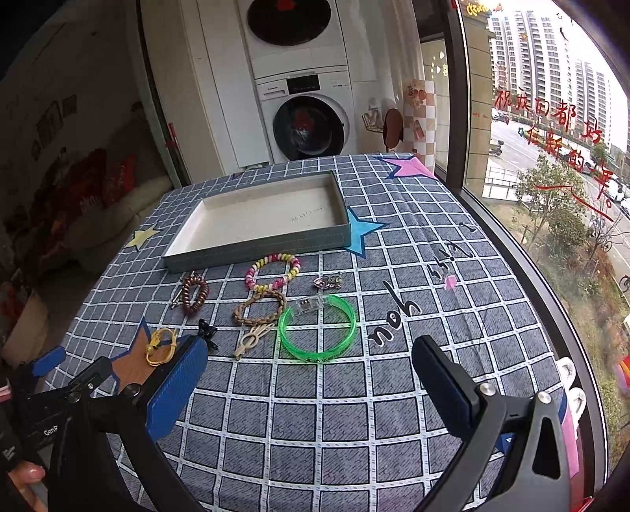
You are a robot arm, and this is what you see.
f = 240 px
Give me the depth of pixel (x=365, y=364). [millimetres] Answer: 203
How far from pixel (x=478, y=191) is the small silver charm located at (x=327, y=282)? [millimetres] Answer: 1322
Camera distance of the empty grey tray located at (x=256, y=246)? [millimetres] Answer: 323
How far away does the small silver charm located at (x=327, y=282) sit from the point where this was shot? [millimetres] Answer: 282
